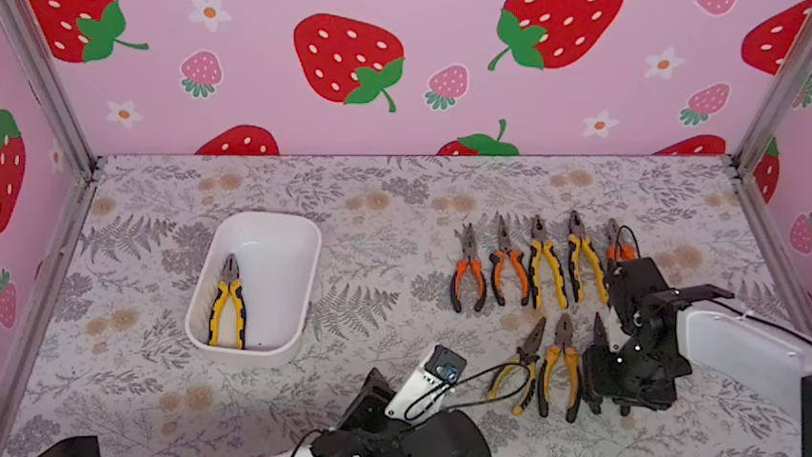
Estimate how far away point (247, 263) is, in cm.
107.1
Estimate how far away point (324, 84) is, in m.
1.155
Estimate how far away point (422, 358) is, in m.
0.722
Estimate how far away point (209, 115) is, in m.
1.188
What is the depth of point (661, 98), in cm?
117.7
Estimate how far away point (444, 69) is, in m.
1.137
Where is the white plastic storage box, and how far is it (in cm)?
(277, 254), 109.1 cm
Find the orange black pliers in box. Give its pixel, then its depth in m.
(496, 260), 1.088 m
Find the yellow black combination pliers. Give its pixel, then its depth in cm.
(230, 286), 104.5 cm
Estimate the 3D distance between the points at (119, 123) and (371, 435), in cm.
77.7
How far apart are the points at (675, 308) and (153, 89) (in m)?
0.877
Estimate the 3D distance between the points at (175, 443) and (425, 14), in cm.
70.9
